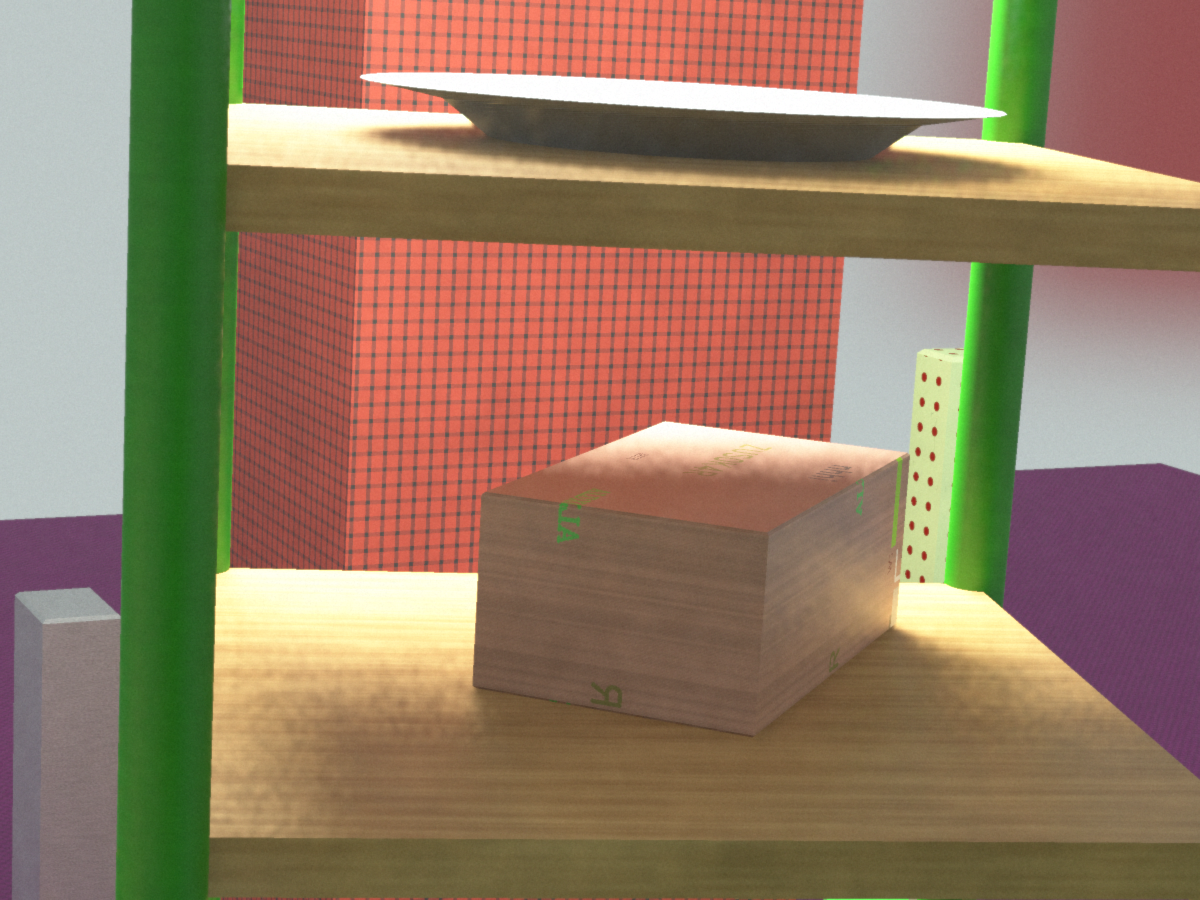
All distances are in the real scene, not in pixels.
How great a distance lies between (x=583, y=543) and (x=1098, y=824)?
15.6 cm

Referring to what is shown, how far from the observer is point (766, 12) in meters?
1.85

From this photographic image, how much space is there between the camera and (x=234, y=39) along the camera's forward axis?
742mm

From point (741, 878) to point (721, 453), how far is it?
0.649 ft

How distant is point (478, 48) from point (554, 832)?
1.25 m

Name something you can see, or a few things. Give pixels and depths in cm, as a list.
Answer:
- plate (681,123): 59.9 cm

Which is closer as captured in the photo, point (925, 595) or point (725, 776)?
point (725, 776)

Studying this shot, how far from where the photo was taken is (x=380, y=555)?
70.40 inches

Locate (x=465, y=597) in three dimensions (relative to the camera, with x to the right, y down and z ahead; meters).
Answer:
(-0.043, 0.047, 0.762)

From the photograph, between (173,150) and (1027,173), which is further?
(1027,173)

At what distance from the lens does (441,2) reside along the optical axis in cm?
172.5

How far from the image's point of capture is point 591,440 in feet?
6.07

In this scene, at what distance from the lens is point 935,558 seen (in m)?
1.93

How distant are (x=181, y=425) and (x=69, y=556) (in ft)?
14.14

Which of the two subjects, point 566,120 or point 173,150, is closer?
point 173,150

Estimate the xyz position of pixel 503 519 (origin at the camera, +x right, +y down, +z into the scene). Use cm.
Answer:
(-2.6, 1.9, 65.1)

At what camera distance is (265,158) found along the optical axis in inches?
20.90

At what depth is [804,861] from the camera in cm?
55.8
